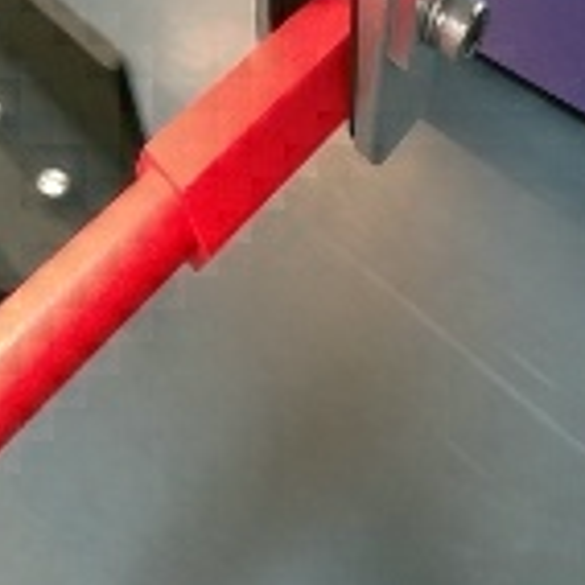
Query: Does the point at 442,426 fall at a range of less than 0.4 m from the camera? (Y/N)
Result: Y
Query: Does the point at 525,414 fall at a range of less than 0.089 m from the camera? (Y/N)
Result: N
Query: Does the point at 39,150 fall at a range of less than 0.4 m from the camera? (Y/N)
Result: Y
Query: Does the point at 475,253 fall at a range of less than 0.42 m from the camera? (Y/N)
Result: Y
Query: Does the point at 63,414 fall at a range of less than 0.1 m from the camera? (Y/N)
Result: N
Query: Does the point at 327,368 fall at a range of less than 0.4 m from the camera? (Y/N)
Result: Y
